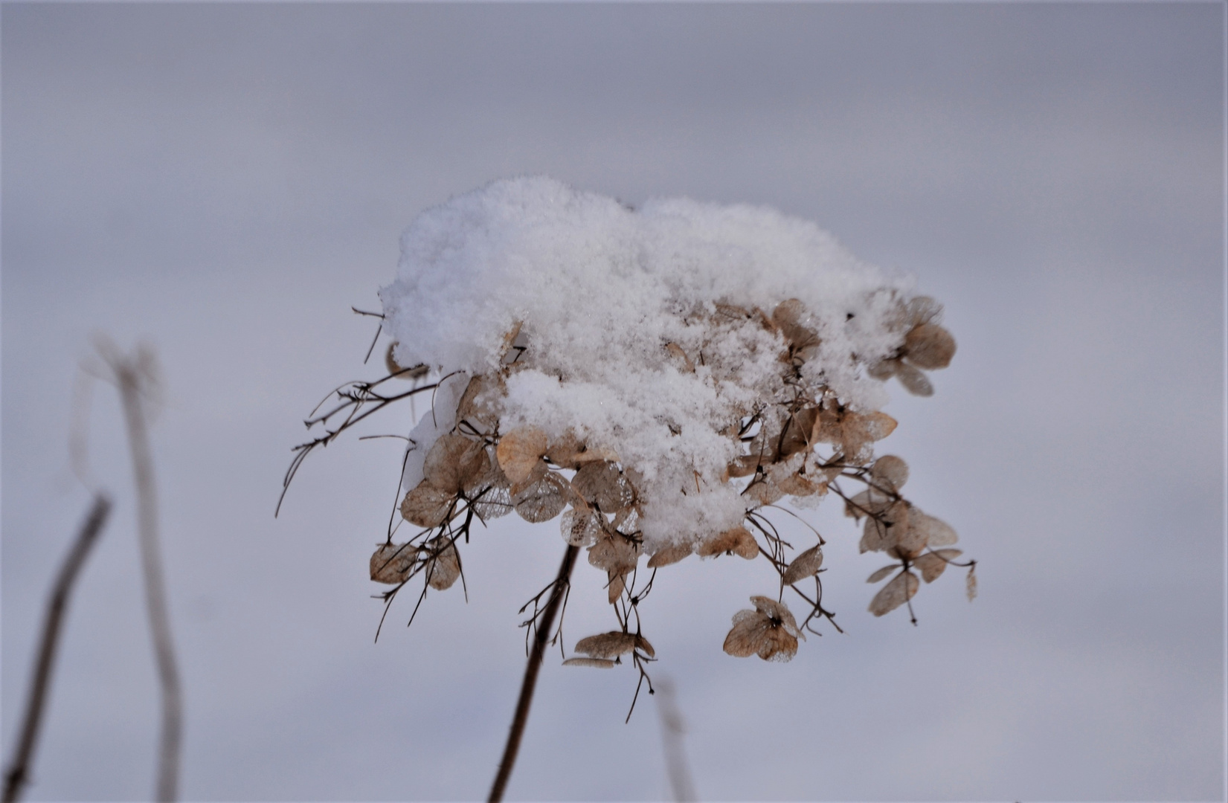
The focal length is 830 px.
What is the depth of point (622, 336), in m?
0.23
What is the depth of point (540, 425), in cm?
21.0
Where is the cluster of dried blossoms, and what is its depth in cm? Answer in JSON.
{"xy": [616, 493], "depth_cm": 21.8}
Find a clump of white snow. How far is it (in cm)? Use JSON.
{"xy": [654, 344], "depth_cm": 23.2}
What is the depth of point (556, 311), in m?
0.23
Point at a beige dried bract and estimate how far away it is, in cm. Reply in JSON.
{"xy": [764, 631], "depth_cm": 23.0}
